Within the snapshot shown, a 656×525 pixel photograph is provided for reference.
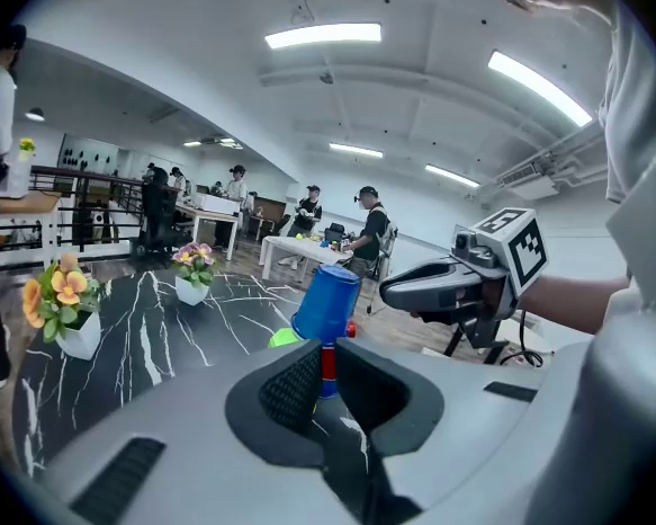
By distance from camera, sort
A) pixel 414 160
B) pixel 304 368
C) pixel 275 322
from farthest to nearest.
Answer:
pixel 414 160 → pixel 275 322 → pixel 304 368

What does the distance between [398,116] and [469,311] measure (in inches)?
143.60

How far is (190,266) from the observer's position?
326 mm

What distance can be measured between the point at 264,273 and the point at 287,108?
352.9cm

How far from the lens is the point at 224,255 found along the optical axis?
2.770 m

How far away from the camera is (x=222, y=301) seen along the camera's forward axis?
431 millimetres

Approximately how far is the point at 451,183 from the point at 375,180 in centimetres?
205.5

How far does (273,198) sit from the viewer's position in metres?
4.659

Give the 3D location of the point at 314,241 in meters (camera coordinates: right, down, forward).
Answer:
(-0.175, -0.271, 2.195)

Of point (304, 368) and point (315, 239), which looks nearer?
point (304, 368)

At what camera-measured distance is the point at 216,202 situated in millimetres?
2232

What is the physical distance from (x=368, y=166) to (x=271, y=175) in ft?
9.110

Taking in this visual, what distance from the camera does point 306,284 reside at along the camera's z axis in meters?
2.799

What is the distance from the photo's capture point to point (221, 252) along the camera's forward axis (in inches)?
111.44

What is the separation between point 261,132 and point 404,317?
4334mm

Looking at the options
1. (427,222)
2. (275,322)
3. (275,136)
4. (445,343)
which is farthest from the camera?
(427,222)

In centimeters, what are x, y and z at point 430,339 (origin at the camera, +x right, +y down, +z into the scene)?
(143.0, 108.9, 207.9)

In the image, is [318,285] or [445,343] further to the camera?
[445,343]

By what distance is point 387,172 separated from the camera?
160.71 inches

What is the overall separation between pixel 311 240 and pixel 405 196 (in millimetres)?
3249

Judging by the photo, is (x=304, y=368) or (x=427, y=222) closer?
(x=304, y=368)

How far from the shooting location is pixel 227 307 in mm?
418

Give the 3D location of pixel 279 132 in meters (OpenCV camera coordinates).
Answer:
(-1.072, -2.888, 3.135)
